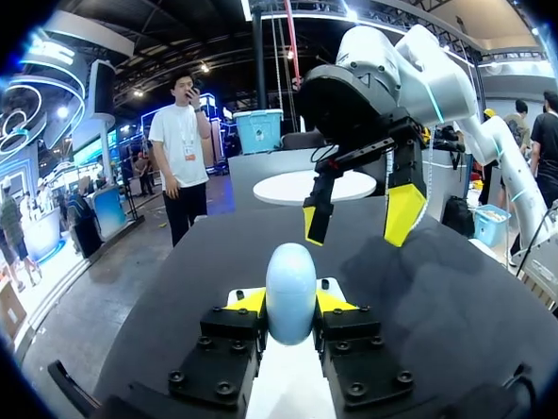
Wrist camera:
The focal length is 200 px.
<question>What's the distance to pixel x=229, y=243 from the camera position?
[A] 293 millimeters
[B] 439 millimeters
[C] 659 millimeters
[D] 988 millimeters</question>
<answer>[B]</answer>
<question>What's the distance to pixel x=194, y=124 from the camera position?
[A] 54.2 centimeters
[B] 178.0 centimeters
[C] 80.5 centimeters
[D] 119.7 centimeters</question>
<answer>[D]</answer>
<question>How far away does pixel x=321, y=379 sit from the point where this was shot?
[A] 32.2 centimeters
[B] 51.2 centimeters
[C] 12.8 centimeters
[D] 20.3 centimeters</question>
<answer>[C]</answer>
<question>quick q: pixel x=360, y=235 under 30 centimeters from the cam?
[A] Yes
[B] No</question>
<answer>[B]</answer>
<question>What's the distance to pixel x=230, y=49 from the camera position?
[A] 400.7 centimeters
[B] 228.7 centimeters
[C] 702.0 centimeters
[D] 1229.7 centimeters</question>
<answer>[A]</answer>
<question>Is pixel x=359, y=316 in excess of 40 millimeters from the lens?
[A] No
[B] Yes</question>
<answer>[B]</answer>
